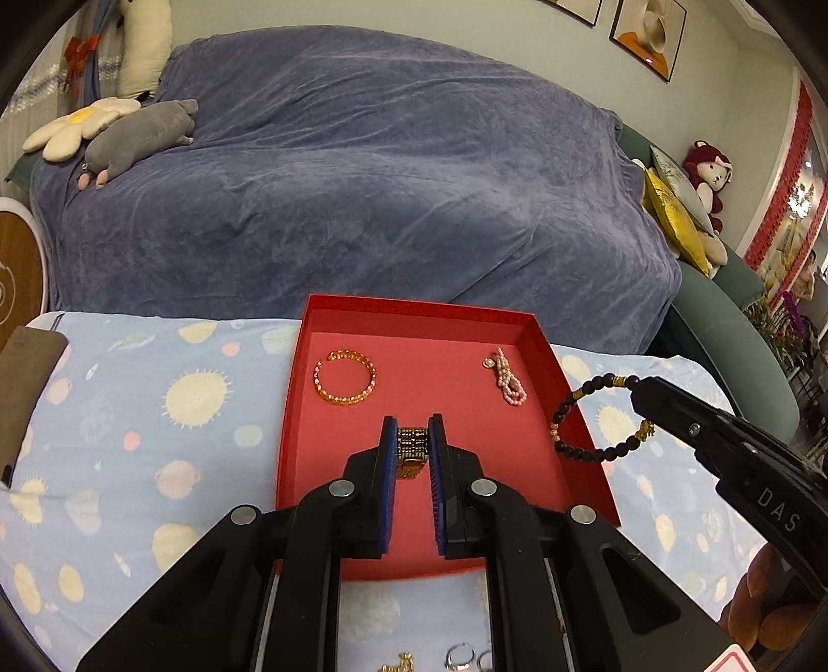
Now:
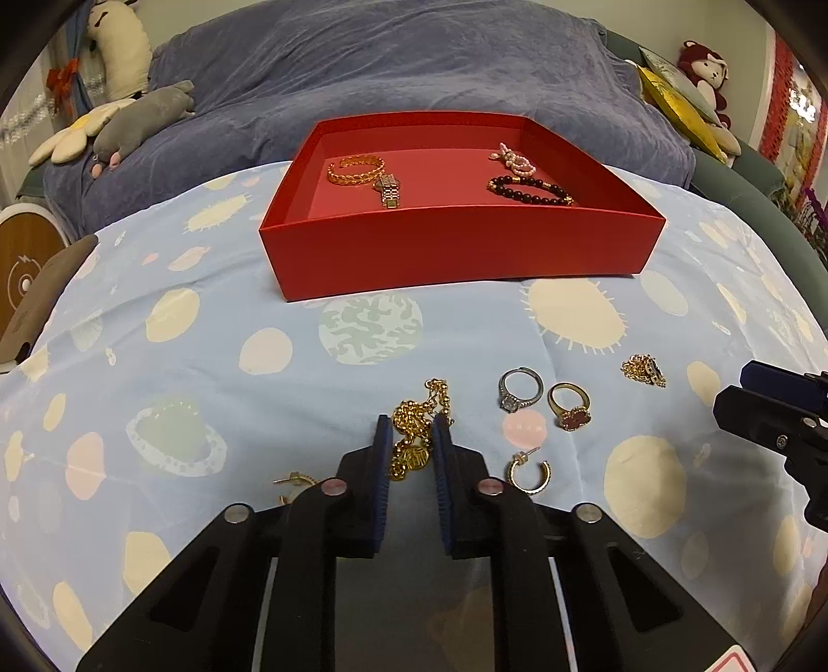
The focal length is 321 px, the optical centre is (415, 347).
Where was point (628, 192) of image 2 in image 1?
[601, 480]
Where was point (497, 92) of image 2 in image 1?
[502, 198]
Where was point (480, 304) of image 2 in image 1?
[444, 595]
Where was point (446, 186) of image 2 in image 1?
hidden
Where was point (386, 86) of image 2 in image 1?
[390, 172]
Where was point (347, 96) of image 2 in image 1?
[347, 179]
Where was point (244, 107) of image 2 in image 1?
[240, 155]
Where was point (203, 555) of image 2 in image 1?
on the gripper
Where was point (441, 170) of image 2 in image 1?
[431, 391]
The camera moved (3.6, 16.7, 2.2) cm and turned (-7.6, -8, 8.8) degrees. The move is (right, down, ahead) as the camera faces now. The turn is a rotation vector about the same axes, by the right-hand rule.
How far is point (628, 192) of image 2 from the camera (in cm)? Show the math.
Match in image 1: (601, 480)
Lens distortion: too large to triangulate
Depth ≈ 17.6 cm
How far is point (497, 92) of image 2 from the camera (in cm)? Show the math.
Match in image 1: (502, 198)
Lens distortion: too large to triangulate
Depth ≈ 65.2 cm
